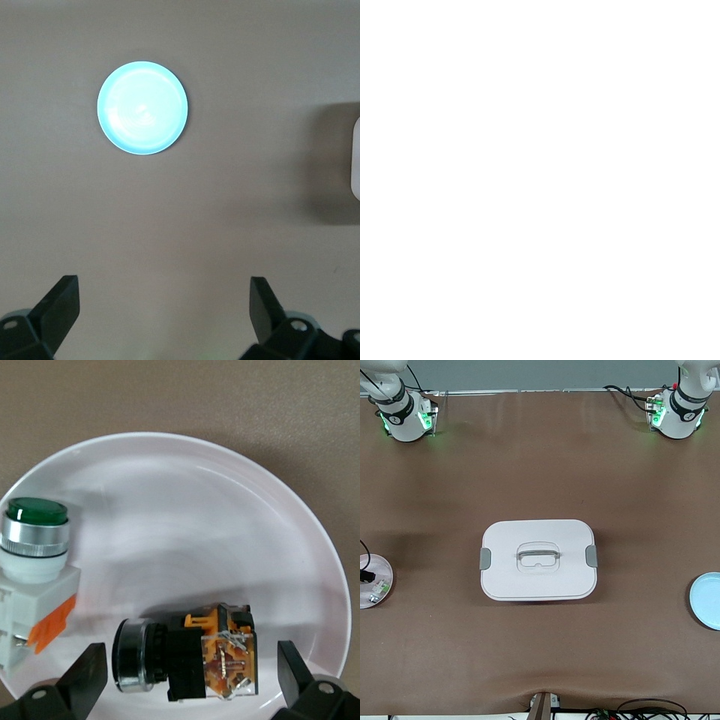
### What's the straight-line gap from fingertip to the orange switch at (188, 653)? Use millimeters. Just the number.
32

